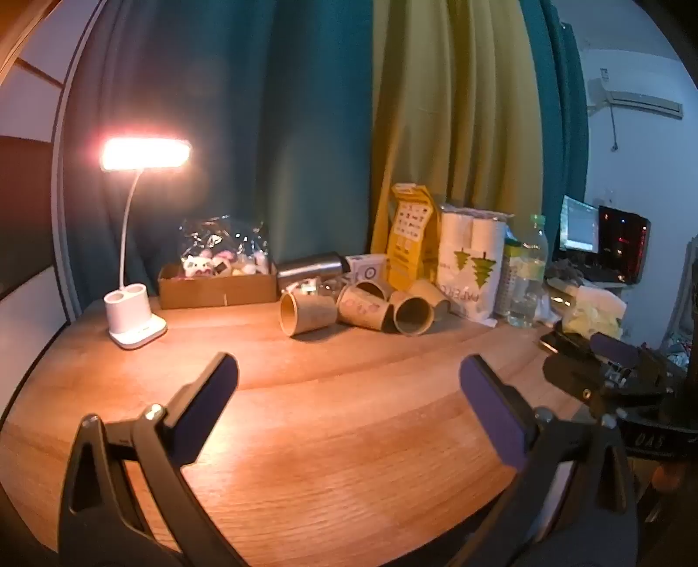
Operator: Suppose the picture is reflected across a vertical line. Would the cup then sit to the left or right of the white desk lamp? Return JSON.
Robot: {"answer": "left"}
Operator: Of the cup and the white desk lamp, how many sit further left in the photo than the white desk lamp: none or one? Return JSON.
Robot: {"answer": "none"}
